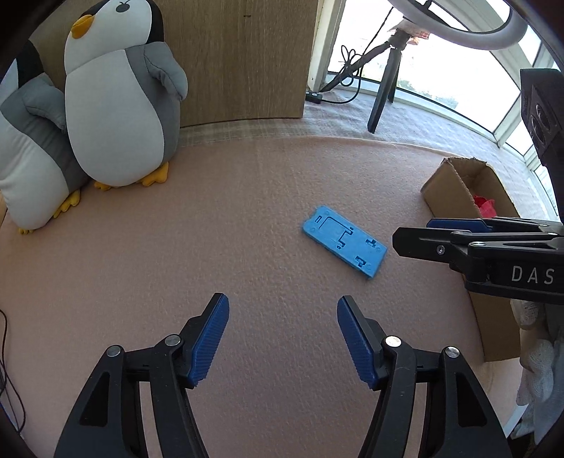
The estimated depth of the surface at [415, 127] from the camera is 34 centimetres.
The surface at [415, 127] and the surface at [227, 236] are 42 centimetres apart.
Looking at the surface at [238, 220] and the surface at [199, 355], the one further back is the surface at [238, 220].
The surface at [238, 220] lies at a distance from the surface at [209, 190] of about 5 centimetres.
